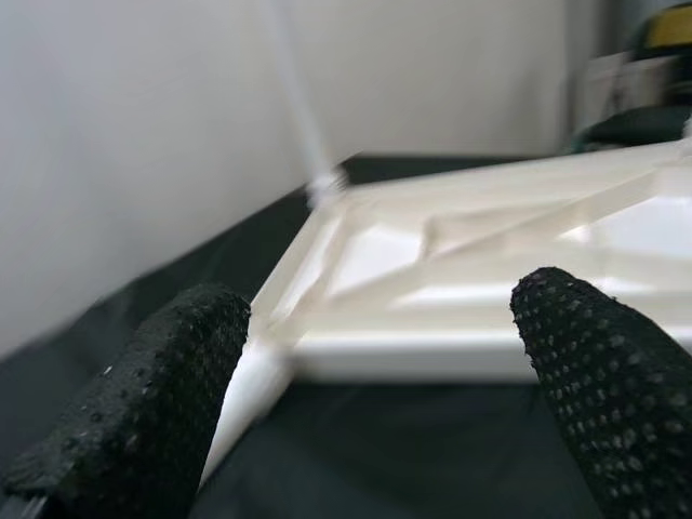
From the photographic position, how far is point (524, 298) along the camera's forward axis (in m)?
0.10

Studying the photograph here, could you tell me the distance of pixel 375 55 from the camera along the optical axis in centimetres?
86.4

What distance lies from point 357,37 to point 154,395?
88.6 centimetres

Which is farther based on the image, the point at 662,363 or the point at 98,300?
the point at 98,300

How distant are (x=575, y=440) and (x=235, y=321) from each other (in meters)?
0.07

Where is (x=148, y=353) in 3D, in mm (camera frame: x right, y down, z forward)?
(-31, 14, 67)

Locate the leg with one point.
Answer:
(245,394)

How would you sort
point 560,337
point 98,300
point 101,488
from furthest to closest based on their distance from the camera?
point 98,300 → point 560,337 → point 101,488

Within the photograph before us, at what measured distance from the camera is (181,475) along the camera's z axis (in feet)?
0.22

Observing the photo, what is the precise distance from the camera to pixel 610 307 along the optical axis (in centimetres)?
7.7

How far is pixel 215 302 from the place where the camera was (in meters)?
0.09

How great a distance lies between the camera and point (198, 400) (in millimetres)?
73

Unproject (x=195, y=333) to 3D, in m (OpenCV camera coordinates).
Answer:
(-0.026, 0.013, 0.075)

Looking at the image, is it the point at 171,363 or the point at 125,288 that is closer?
the point at 171,363

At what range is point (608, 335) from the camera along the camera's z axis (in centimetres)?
7.0

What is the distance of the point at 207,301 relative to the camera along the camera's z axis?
85 mm
